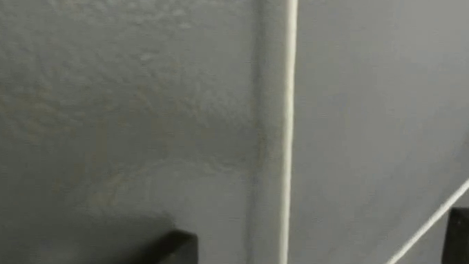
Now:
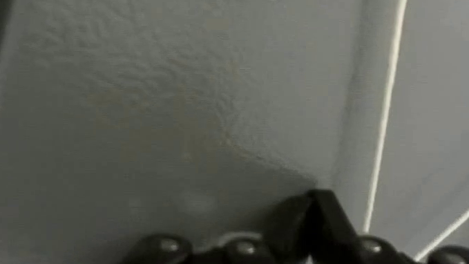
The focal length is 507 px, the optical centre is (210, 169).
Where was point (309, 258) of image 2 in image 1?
on the gripper
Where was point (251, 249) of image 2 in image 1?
on the gripper
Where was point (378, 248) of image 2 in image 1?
on the gripper
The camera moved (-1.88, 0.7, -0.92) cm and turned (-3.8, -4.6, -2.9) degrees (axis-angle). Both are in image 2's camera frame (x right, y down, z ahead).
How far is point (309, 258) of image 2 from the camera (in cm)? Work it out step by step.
In image 1: it moves with the camera, so can't triangulate
Depth ≈ 12.3 cm
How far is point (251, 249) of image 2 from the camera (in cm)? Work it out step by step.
In image 1: it moves with the camera, so can't triangulate
Depth ≈ 12.5 cm
